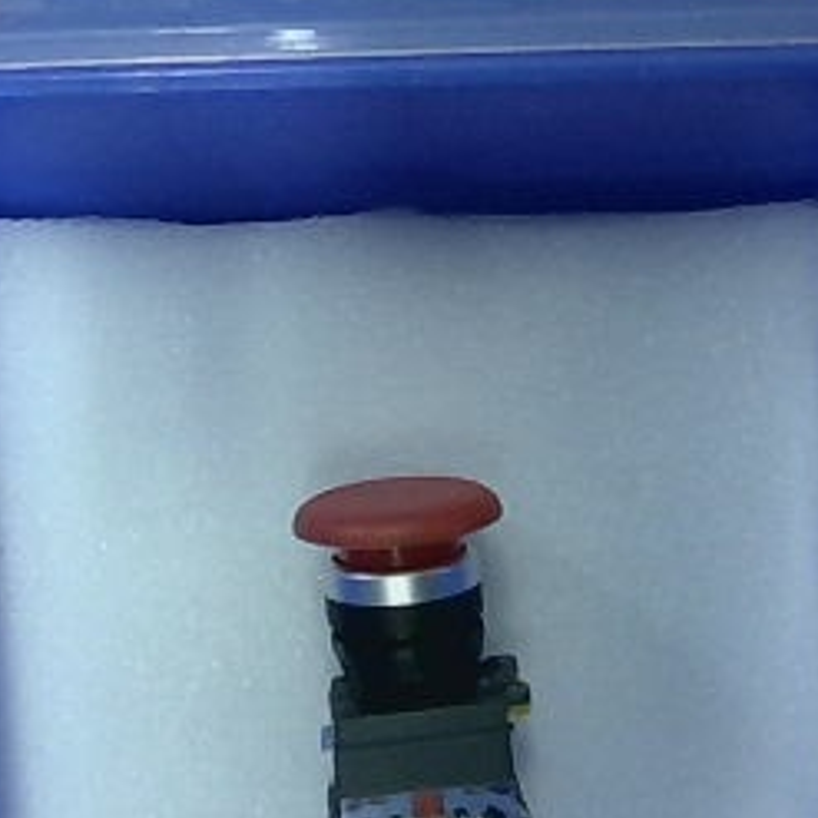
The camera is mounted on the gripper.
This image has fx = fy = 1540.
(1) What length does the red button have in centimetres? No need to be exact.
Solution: 3 centimetres.
